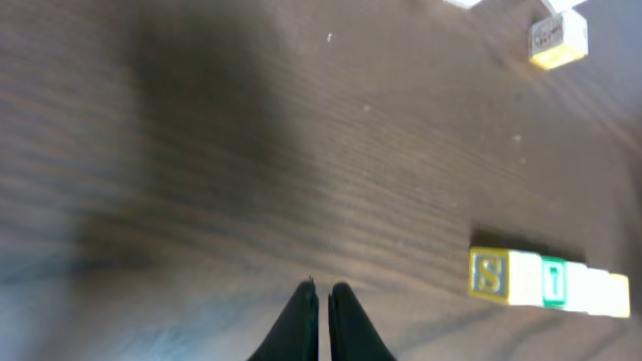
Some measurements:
Which is nearest the camera out of pixel x=505, y=218 and pixel x=419, y=192?
Pixel x=419, y=192.
Which is nearest the camera out of pixel x=564, y=13 and pixel x=224, y=251?
Pixel x=224, y=251.
Which is nearest the camera out of pixel x=616, y=255 and pixel x=113, y=99?
Pixel x=113, y=99.
